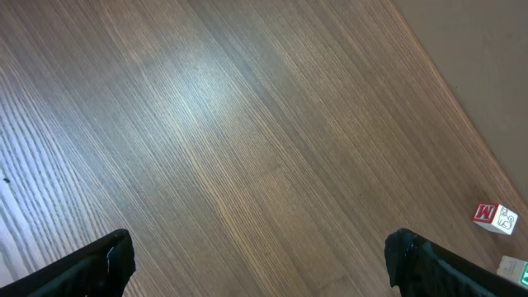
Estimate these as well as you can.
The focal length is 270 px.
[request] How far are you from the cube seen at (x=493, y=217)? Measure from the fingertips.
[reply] 39.7 cm.
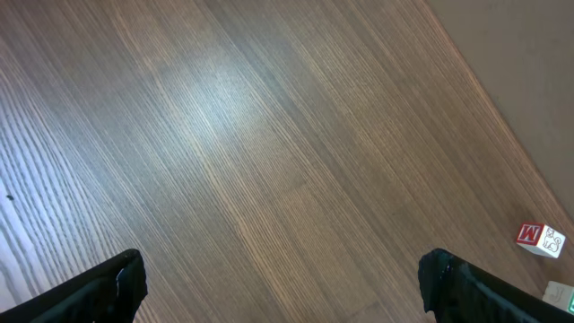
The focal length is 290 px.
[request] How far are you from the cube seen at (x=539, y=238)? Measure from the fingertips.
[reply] 40.2 cm.
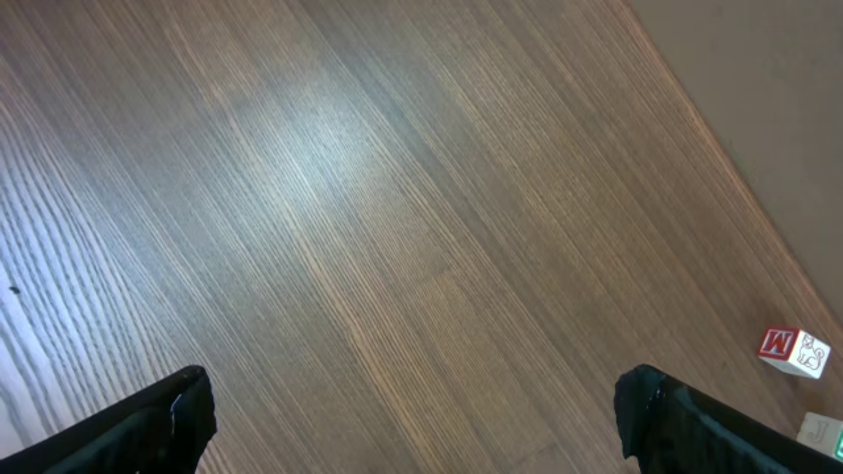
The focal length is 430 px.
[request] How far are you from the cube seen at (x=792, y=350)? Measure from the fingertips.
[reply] 40.2 cm.
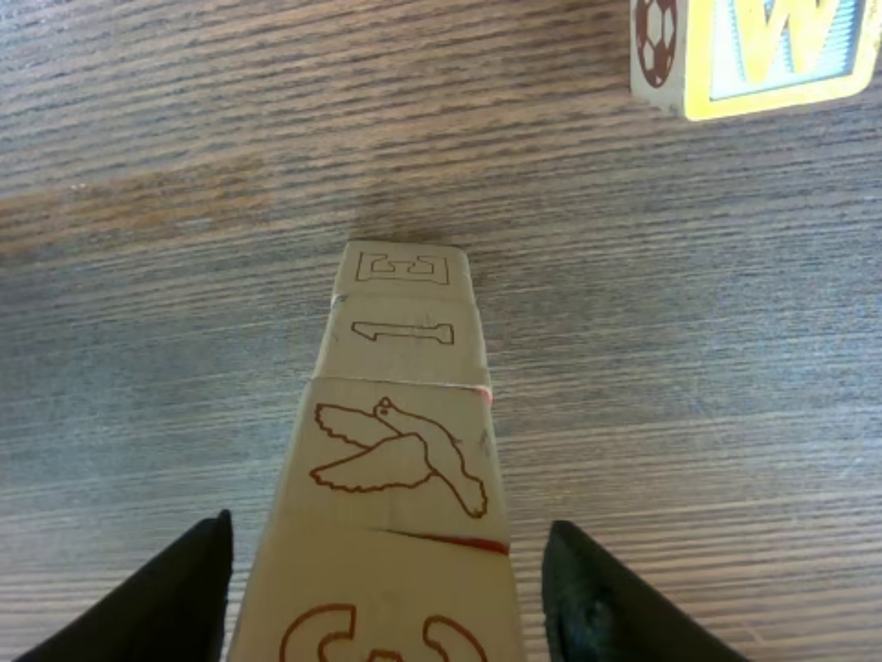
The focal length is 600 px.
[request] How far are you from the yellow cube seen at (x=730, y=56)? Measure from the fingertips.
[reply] 9.8 cm.
